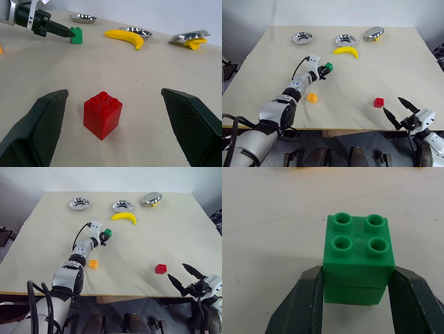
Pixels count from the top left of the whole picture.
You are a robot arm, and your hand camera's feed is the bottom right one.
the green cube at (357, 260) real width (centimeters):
3.1
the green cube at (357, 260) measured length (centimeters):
4.5
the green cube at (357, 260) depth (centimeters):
9.0
